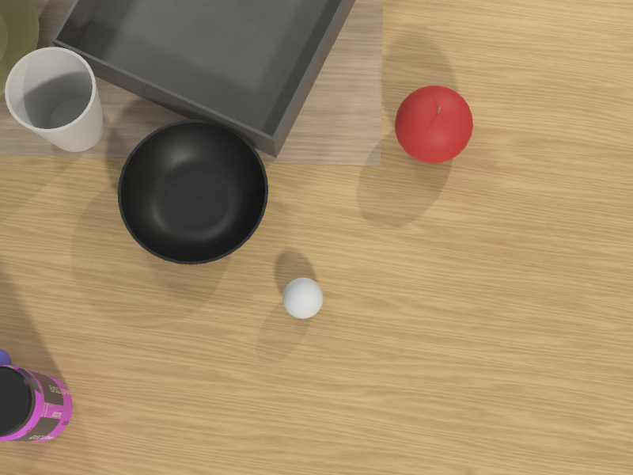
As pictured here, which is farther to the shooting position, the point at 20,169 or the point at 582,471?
the point at 20,169

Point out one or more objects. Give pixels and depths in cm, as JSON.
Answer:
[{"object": "ball", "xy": [302, 298], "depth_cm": 88.7}, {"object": "bowl", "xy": [192, 191], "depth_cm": 94.7}]

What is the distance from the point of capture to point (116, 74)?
938mm

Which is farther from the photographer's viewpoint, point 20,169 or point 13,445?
point 20,169

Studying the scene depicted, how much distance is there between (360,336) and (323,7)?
35.3 cm

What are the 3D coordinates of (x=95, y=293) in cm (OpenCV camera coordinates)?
(-22.1, 5.6, 92.9)

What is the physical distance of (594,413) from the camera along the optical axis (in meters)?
0.902

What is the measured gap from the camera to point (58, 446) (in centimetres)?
89.5

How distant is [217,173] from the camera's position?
951 millimetres

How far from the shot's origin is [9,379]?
2.557 ft

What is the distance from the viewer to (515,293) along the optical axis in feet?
3.046

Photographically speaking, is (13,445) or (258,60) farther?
(258,60)

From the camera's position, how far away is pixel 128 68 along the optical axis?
979 mm

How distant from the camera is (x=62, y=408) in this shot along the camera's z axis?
860 millimetres

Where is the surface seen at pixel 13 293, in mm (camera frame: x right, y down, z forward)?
(-303, 56, 929)

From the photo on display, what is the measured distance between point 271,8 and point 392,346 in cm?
38.0

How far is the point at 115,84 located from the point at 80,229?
0.157 m

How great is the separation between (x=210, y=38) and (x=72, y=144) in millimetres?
186
